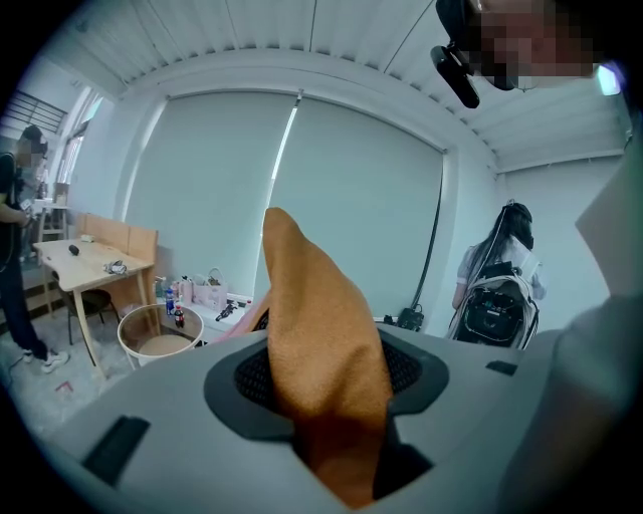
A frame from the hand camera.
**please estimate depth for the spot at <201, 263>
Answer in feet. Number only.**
3.9

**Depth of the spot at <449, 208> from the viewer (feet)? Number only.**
4.3

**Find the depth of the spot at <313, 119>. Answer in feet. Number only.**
3.7

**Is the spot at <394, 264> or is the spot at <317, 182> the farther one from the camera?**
spot at <394, 264>

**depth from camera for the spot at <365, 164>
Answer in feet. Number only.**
4.1

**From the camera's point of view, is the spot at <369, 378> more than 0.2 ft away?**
yes

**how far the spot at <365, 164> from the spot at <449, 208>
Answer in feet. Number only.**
3.4

